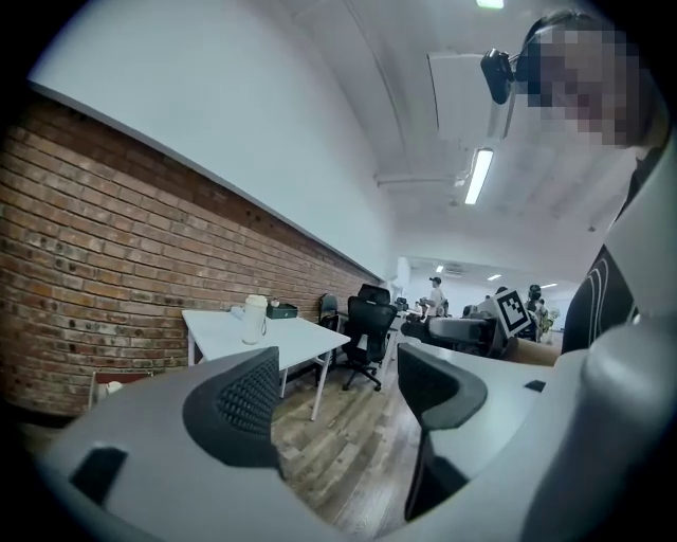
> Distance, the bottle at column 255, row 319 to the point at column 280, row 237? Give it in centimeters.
It comes to 71cm.
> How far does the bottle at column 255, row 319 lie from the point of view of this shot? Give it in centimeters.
The bottle at column 255, row 319 sits about 57cm away.
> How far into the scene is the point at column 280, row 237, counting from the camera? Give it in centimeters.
Depth: 112cm.
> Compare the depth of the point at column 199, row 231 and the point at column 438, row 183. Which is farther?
The point at column 438, row 183 is deeper.
